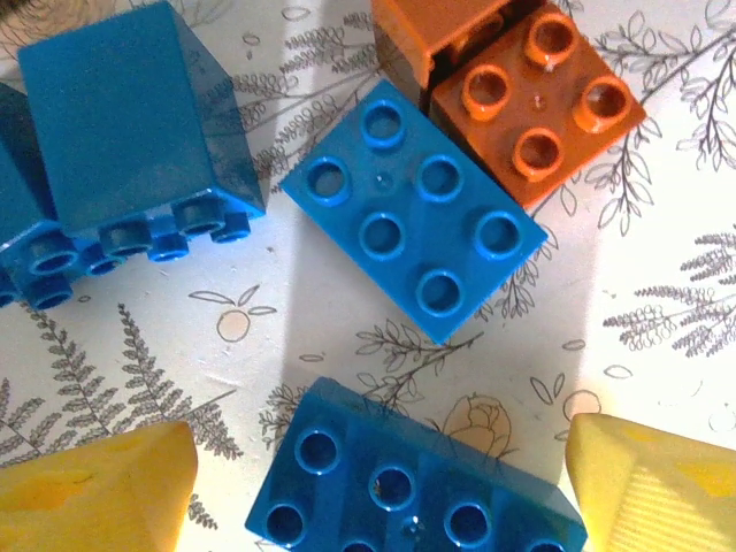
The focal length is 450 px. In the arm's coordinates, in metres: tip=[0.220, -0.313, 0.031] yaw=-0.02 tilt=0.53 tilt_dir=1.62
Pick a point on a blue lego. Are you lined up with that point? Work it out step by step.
Blue lego: pixel (395, 192)
Going straight down, the gripper lands at: (380, 440)
Error right in the image ≈ 0.004 m
Error up in the image ≈ 0.051 m
Image right, in the arm's axes = (cos(yaw), sin(yaw)) = (cos(-0.02), sin(-0.02)) = (1.000, -0.020)
Image up, in the arm's axes = (-sin(yaw), cos(yaw)) = (0.020, 1.000)
Move = error right * image right + error up * image up = 0.004 * (1.000, -0.020) + 0.051 * (0.020, 1.000) = (0.005, 0.051) m
Target = tip + move = (0.220, -0.313) + (0.005, 0.051) = (0.225, -0.262) m
Distance to move = sqrt(0.005^2 + 0.051^2) = 0.051 m
Lined up (within 0.02 m)? 0.051 >= 0.02, so no
